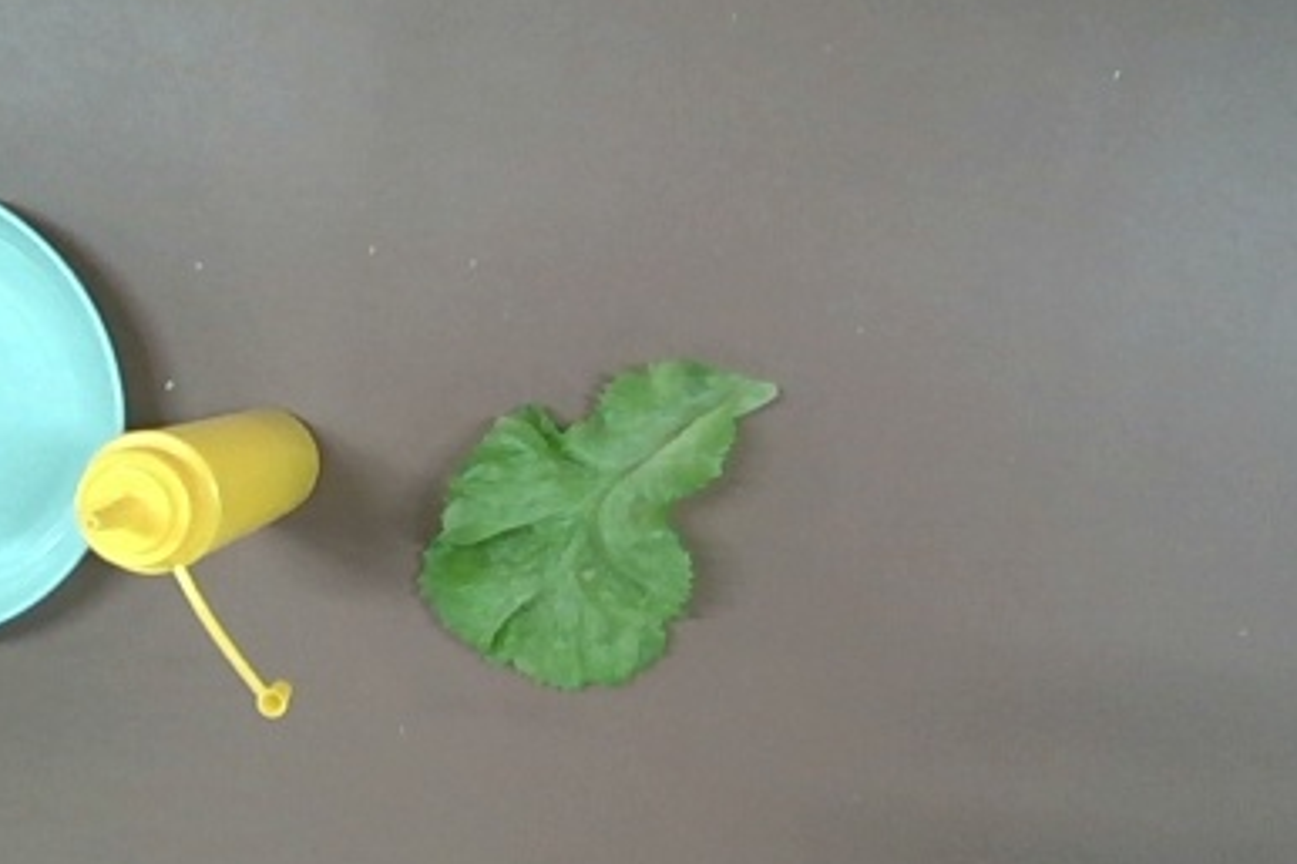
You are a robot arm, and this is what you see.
The green lettuce leaf at (582, 516) is fixed in place; which horizontal direction should the yellow mustard bottle at (196, 492) be shifted to reach it? right
Is the green lettuce leaf at (582, 516) narrow enough to fit between gripper fingers that open to 0.07 m? no
